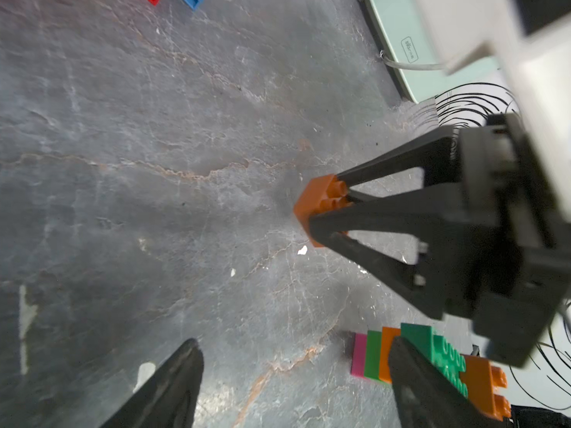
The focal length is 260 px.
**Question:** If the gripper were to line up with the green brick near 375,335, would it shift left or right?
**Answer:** right

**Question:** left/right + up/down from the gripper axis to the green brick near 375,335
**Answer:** right 0.063m, then down 0.091m

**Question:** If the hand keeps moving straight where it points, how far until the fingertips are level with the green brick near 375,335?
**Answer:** 0.072m

